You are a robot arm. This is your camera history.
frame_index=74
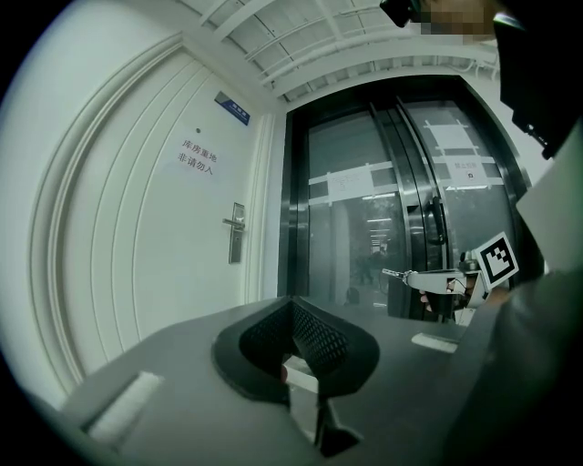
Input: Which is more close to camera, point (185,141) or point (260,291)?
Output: Point (185,141)
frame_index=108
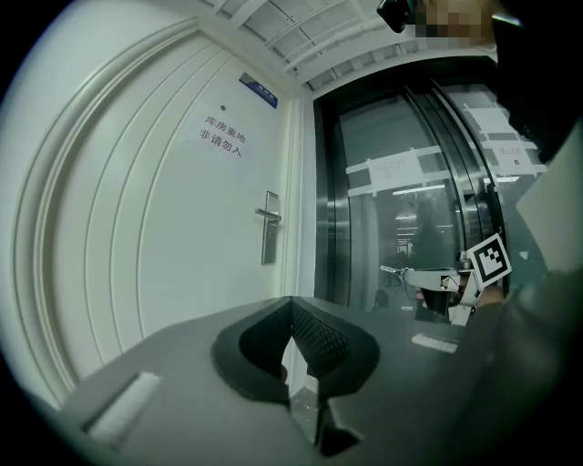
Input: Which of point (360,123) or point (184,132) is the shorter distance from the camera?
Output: Point (184,132)
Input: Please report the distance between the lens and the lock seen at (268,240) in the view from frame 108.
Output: 594 mm
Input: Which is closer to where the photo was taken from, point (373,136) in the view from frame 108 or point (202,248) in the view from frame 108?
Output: Point (202,248) in the view from frame 108
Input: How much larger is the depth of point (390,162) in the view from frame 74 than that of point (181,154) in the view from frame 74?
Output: 300 mm
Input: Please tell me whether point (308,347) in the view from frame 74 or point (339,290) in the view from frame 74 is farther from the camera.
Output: Point (339,290) in the view from frame 74
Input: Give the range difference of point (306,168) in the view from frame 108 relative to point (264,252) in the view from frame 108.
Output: 257 mm
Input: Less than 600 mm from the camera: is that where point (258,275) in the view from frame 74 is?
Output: No
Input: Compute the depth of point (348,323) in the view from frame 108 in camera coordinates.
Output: 65 mm
